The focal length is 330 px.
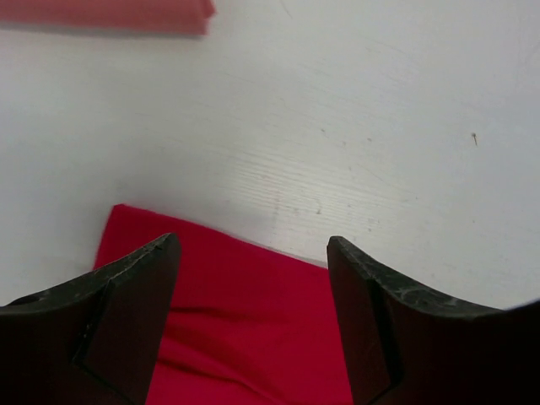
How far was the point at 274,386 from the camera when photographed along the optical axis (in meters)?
0.24

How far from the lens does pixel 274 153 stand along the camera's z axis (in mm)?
240

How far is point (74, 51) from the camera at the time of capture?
0.714 feet

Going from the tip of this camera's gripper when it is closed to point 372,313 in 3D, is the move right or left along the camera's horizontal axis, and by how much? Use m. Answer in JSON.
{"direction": "right", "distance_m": 0.034}

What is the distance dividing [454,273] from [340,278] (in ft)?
0.62

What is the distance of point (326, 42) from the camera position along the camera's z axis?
9.49 inches

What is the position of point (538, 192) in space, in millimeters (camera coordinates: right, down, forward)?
(229, -11, 273)

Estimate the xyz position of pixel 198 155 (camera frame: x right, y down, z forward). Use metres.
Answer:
(-0.045, -0.035, 0.232)

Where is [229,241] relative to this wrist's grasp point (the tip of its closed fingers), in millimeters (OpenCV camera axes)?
(-19, 9, 87)

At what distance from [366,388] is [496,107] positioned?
0.873 ft

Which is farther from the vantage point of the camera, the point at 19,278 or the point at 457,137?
the point at 457,137

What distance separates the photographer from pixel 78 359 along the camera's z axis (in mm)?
72

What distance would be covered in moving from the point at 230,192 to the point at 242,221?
0.073ft

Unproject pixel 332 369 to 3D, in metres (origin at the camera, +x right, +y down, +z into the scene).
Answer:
(0.053, 0.125, 0.251)

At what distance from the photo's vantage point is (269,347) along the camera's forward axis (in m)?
0.24

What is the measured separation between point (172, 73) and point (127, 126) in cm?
4.7

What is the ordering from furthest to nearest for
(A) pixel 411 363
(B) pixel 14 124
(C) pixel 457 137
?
(C) pixel 457 137 > (B) pixel 14 124 > (A) pixel 411 363

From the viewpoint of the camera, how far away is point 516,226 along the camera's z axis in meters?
0.27

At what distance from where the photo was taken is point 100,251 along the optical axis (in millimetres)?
223

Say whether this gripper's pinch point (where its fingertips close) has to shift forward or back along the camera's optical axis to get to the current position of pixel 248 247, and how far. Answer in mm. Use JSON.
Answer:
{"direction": "forward", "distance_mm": 89}

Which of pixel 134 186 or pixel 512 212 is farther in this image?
pixel 512 212

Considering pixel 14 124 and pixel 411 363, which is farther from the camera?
pixel 14 124

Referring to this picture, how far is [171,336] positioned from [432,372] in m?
0.20

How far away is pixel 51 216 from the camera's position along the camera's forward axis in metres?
0.22

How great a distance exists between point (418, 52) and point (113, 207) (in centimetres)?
25.2

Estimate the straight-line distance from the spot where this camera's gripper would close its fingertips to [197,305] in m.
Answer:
0.11

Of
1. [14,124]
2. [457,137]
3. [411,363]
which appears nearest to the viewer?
[411,363]
